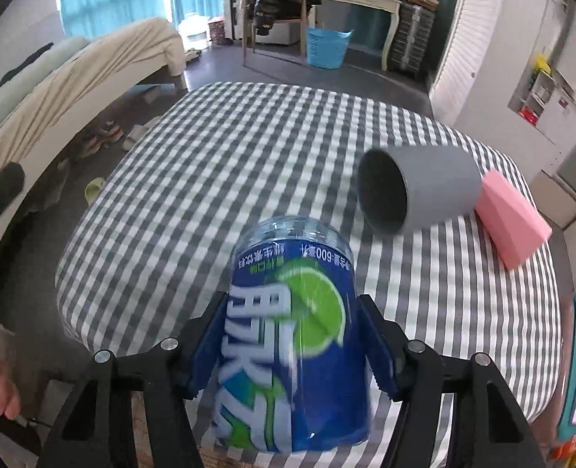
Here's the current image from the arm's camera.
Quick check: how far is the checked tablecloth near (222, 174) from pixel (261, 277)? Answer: 6.4 inches
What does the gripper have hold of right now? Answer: The gripper is holding a blue bottle with green and white markings.
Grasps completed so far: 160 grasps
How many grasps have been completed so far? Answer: 160 grasps
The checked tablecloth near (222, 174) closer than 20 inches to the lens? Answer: Yes
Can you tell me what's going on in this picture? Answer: A black two-fingered gripper holds a blue and green bottle over a table with a black and white checked cloth, with a grey cup and a pink block-like object nearby.
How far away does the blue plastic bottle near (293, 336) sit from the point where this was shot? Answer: 3.1 inches
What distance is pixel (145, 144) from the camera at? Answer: 10.1 inches
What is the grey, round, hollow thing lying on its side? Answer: A grey cup
